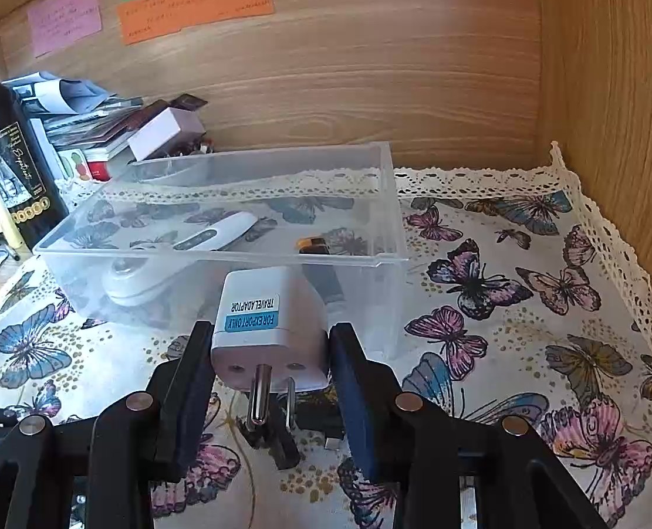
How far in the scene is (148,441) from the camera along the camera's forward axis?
2.50 inches

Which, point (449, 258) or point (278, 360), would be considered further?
point (449, 258)

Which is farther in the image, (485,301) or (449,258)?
(449,258)

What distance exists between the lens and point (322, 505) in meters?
0.144

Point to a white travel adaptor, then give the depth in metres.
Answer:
[269, 332], 0.095 metres

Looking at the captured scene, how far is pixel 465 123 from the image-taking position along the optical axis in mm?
395

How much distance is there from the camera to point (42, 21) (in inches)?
12.46

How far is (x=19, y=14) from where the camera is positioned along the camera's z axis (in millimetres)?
300

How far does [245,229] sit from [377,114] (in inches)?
8.62

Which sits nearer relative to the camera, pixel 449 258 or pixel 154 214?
pixel 449 258

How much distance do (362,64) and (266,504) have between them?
1.359ft

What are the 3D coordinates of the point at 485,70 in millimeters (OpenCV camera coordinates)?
(195, -219, 349)

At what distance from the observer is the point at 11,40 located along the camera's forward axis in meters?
0.327

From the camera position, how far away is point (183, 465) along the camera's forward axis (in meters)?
0.064

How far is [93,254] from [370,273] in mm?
167

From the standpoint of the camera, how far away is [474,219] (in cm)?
31.3

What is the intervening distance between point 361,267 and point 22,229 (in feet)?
1.322

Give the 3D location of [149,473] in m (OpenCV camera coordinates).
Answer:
(-0.034, 0.044, 0.059)
